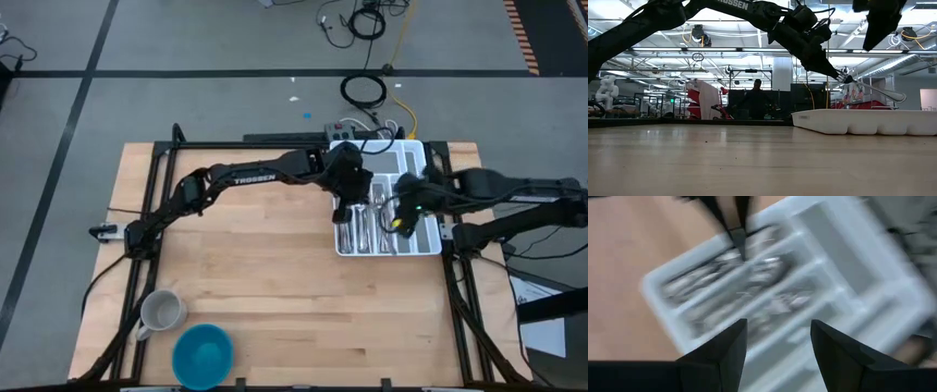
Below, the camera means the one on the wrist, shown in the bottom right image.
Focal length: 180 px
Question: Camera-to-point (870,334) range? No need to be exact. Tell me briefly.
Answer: It's roughly 30cm from the lens.

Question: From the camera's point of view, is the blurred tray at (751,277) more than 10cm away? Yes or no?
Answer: Yes.

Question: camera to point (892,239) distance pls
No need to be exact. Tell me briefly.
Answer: Approximately 37cm.

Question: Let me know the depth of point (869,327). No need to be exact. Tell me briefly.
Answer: About 31cm from the camera.

